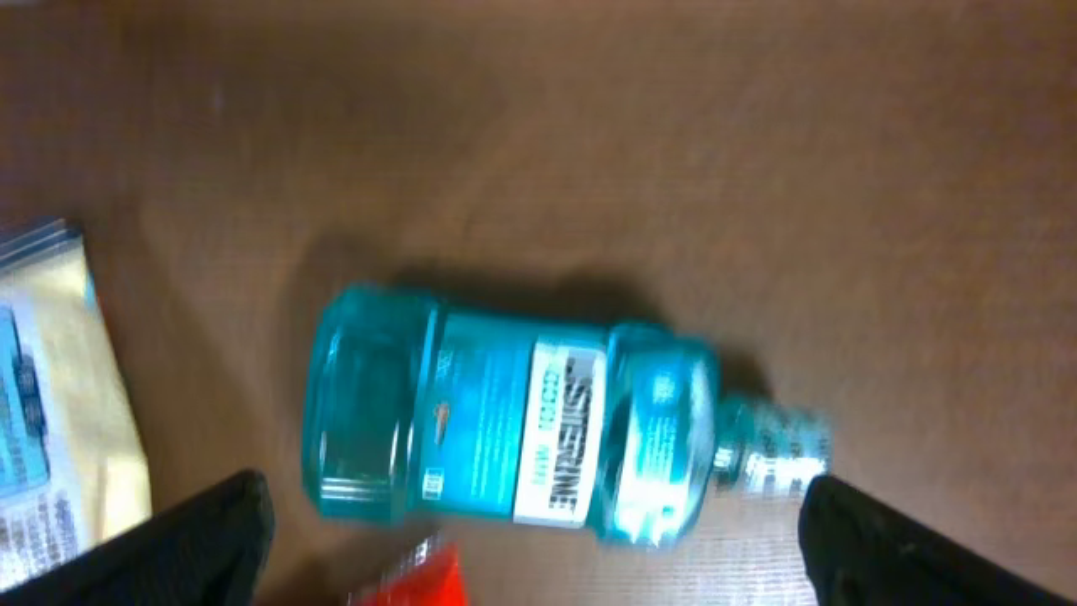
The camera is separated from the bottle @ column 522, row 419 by 172 millimetres.
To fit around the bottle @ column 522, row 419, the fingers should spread 64 millimetres.
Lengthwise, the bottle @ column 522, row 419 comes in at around 134 millimetres.
